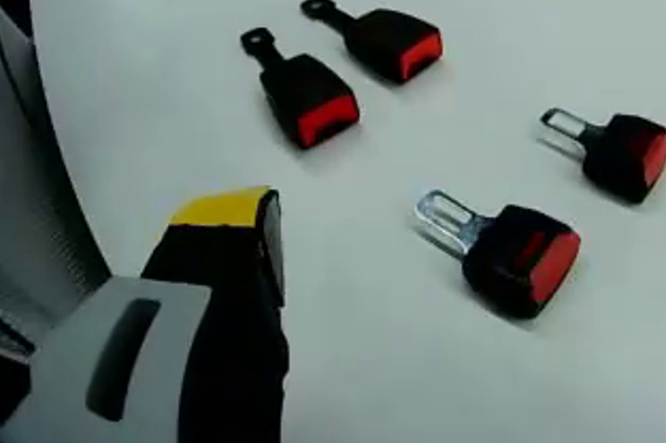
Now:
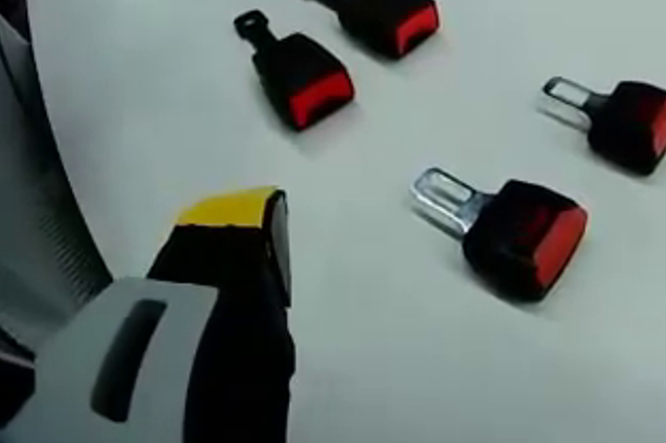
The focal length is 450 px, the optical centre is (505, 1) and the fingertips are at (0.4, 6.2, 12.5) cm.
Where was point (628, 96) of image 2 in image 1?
[622, 129]
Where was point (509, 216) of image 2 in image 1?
[507, 238]
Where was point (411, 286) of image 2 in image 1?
[412, 303]
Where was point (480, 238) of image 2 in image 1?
[479, 259]
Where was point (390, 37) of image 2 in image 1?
[395, 62]
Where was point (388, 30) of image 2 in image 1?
[393, 56]
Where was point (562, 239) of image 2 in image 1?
[556, 261]
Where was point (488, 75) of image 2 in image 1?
[489, 103]
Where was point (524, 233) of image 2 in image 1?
[521, 255]
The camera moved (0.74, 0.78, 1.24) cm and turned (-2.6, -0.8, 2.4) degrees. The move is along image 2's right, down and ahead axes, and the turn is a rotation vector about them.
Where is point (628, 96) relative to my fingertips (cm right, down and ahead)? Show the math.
Match in image 1: (622, 129)
Lens distortion: small
Corrected for the turn = (622, 129) rotated by (2.6, 0.8, -2.4) degrees = (632, 103)
Shift in y = 103 - 96 = 7 px, too small to triangulate
Depth by eye ~ 27.0 cm
Right of the camera ~ 7.7 cm
Down from the camera ~ 6.0 cm
Offset = (right, down, depth) - fingertips = (7.7, 6.0, 27.0) - (0.4, 6.2, 12.5) = (7.3, -0.2, 14.5) cm
Is that point where the fingertips would close? no
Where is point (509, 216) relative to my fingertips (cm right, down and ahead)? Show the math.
Match in image 1: (507, 238)
Lens distortion: too large to triangulate
Depth by eye ~ 20.0 cm
Right of the camera ~ 0.2 cm
Down from the camera ~ 10.4 cm
Offset = (right, down, depth) - fingertips = (0.2, 10.4, 20.0) - (0.4, 6.2, 12.5) = (-0.2, 4.2, 7.5) cm
Is that point where the fingertips would close? no
